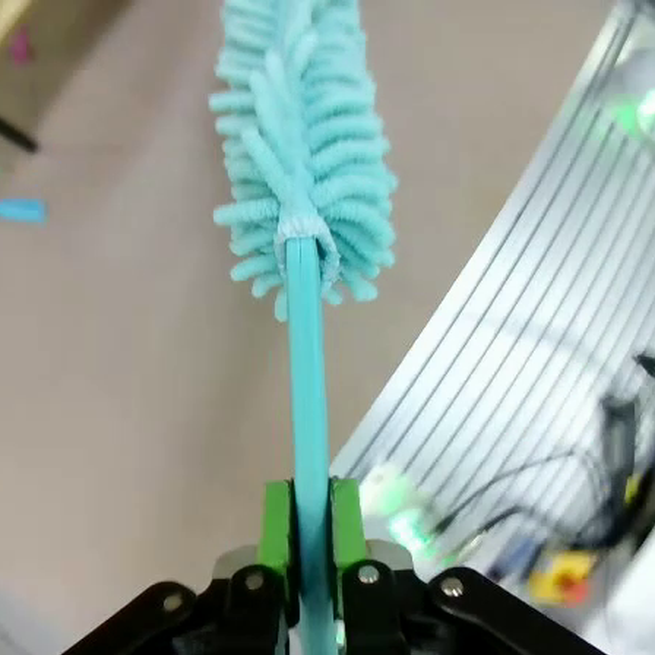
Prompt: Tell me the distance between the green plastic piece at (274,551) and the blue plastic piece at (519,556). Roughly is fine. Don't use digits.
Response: seventy-one centimetres

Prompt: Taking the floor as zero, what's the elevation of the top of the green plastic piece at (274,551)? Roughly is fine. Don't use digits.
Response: thirty-seven centimetres

